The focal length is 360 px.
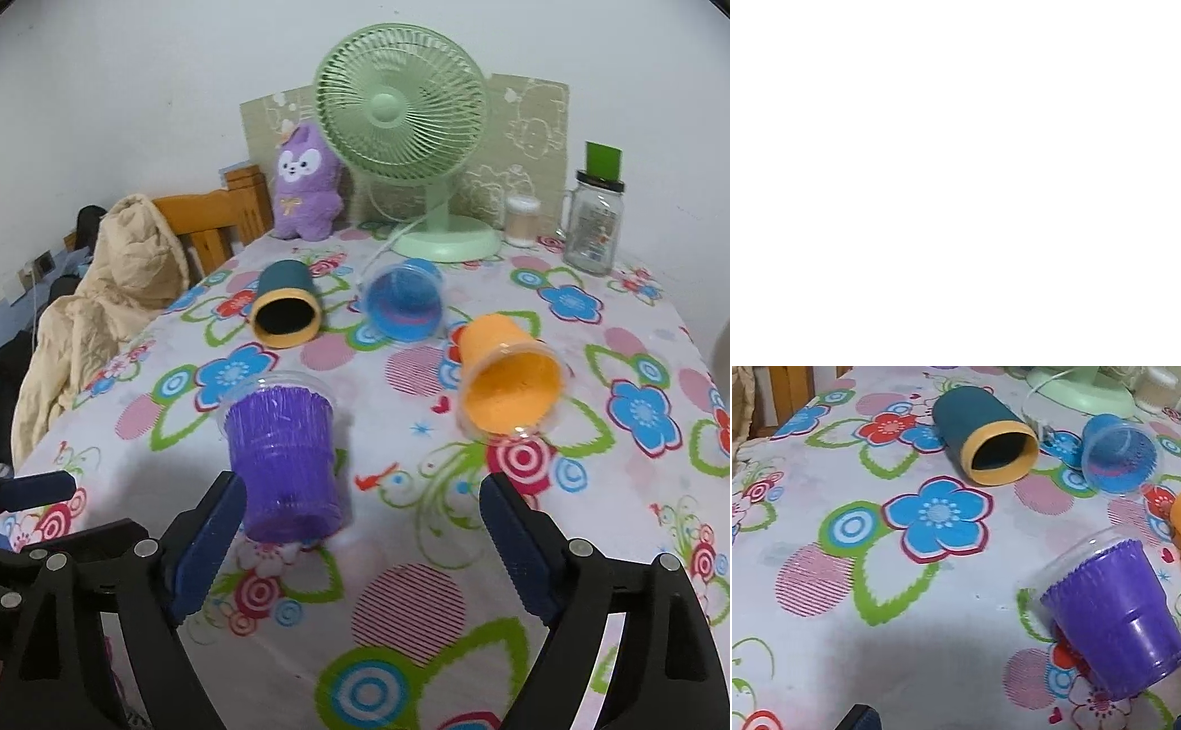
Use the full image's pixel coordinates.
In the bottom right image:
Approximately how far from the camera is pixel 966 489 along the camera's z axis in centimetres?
29.9

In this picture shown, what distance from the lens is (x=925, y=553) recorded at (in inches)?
9.73

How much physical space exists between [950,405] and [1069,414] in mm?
202

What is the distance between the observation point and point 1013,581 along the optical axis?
23.6 cm

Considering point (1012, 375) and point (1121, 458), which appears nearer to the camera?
point (1121, 458)

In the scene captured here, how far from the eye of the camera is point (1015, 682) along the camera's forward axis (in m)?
0.187

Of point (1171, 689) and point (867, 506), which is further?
point (867, 506)

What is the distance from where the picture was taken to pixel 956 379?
472 millimetres

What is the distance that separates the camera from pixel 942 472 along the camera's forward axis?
1.024ft

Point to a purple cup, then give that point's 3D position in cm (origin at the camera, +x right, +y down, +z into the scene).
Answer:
(1111, 621), at (7.6, 3.5, 16.0)

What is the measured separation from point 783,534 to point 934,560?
0.404 feet

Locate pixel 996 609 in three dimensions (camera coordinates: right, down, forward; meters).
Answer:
(0.025, 0.039, 0.220)

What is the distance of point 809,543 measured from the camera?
248 millimetres

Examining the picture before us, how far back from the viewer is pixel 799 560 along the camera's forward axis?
0.777ft

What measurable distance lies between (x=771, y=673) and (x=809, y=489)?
164 millimetres

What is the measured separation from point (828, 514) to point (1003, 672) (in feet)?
0.588

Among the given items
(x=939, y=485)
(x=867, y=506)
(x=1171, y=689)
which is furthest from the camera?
(x=939, y=485)

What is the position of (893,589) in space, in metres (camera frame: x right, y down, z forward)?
(-0.041, 0.026, 0.226)
